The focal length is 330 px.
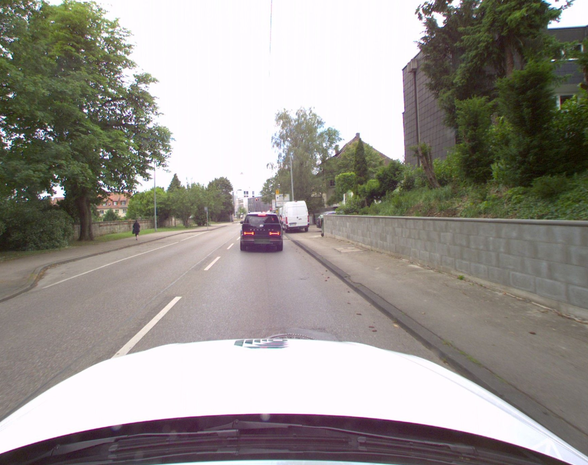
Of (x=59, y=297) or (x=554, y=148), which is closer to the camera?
(x=59, y=297)

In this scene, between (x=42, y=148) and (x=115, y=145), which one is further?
(x=115, y=145)

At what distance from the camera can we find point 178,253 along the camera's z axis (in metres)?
13.4

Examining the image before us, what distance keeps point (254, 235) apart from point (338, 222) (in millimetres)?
5487

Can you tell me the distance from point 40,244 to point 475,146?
20749 mm

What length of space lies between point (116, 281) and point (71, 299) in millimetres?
1743

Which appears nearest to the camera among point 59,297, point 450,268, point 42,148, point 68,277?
point 59,297

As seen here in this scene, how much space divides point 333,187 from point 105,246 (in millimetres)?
35484

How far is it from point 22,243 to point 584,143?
22.7m

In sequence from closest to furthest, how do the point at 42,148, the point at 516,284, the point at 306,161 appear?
the point at 516,284
the point at 42,148
the point at 306,161

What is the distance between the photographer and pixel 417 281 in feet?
22.9

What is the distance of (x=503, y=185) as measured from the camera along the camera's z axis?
31.6ft

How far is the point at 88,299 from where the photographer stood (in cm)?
605

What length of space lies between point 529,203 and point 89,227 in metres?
25.2

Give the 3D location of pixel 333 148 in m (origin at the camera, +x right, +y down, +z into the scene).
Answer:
(5.06, -11.41, 45.25)

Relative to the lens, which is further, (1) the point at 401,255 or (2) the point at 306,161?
(2) the point at 306,161

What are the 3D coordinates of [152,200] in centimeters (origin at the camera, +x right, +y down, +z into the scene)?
(-2101, -464, 4562)

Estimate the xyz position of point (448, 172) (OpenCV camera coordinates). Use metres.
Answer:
(6.02, -2.38, 13.74)

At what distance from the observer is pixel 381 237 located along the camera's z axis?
37.3 feet

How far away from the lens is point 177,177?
7213 cm

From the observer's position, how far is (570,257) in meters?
4.75

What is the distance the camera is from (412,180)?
54.4ft

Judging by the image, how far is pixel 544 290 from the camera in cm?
520
